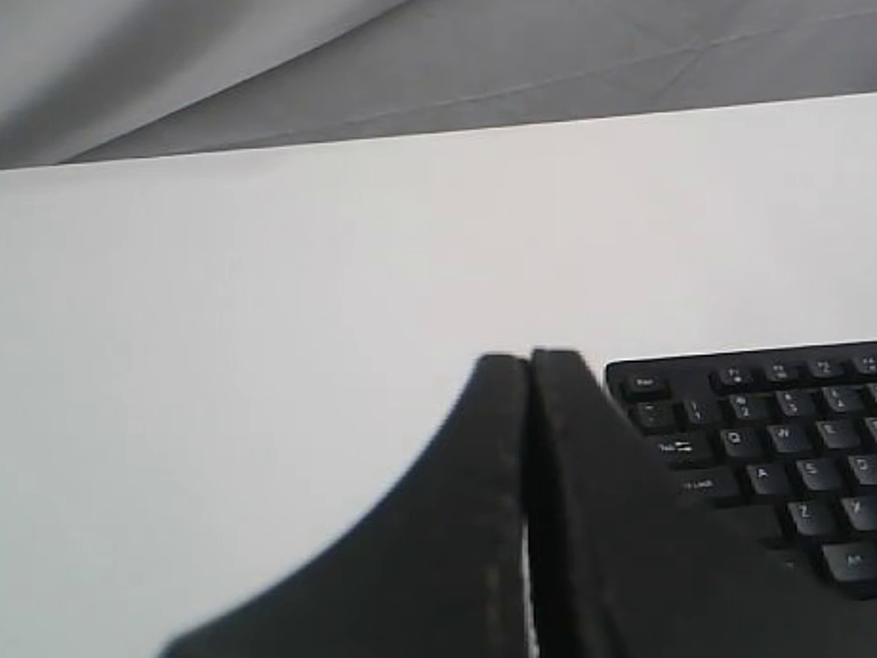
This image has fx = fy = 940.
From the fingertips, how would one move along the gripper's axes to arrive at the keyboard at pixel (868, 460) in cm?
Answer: right: 12.6, down: 13.7 and forward: 19.2
